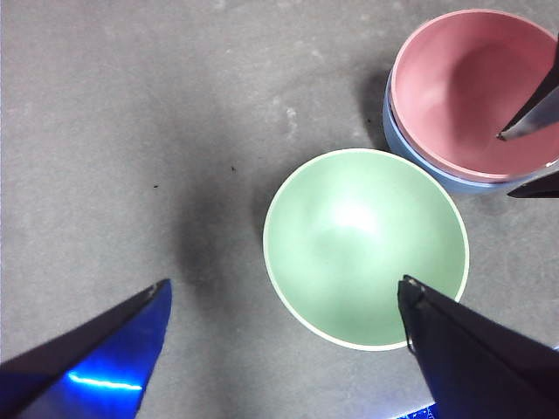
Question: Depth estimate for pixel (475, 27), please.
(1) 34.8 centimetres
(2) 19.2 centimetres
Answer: (1) 34.8 centimetres

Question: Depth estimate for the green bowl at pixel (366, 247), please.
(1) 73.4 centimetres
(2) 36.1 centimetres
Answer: (2) 36.1 centimetres

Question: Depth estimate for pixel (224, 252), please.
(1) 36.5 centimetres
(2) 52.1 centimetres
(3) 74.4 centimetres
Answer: (1) 36.5 centimetres

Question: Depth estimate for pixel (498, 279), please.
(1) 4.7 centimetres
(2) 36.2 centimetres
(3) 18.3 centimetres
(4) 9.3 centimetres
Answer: (2) 36.2 centimetres

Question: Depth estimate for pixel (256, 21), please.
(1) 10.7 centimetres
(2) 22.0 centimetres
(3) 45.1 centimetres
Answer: (3) 45.1 centimetres

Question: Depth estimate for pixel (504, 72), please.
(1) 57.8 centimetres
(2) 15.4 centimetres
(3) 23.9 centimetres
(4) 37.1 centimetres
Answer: (4) 37.1 centimetres

